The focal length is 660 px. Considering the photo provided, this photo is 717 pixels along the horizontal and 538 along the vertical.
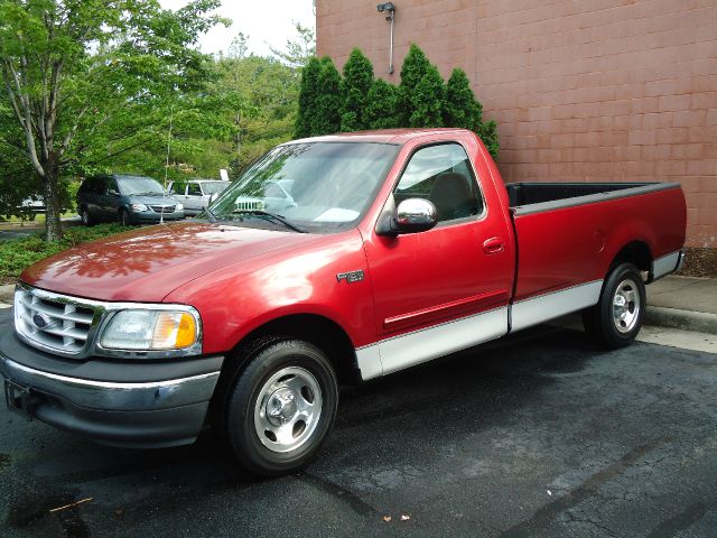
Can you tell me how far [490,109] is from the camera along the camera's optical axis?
36.0 feet

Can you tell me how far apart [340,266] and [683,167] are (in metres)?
7.16

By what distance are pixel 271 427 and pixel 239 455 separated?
0.23 m

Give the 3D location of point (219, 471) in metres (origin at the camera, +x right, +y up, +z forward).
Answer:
(-0.75, -1.09, 3.58)

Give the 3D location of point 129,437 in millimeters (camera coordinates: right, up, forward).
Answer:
(-1044, -769, 3031)

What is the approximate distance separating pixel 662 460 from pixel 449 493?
128cm

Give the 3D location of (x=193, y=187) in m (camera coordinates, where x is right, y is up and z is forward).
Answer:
(-6.01, 2.95, 24.19)

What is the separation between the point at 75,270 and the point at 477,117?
8335 mm

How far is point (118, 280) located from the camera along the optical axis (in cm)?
324

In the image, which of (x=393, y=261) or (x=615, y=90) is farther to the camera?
(x=615, y=90)

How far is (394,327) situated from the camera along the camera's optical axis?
3.93 metres

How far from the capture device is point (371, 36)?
12.7 m

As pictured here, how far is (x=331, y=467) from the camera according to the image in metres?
3.61

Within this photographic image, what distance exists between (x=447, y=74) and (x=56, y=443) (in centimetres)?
941

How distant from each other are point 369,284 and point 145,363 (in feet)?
4.27

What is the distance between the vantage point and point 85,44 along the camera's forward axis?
12055 millimetres

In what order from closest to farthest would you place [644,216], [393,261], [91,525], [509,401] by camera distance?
1. [91,525]
2. [393,261]
3. [509,401]
4. [644,216]

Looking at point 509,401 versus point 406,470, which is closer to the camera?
point 406,470

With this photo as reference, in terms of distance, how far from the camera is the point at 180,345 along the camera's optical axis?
3078 millimetres

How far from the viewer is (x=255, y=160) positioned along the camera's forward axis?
5.00 metres

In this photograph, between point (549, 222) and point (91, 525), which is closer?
point (91, 525)

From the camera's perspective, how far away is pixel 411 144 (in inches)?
170

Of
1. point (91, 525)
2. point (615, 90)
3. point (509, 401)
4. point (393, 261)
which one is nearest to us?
point (91, 525)
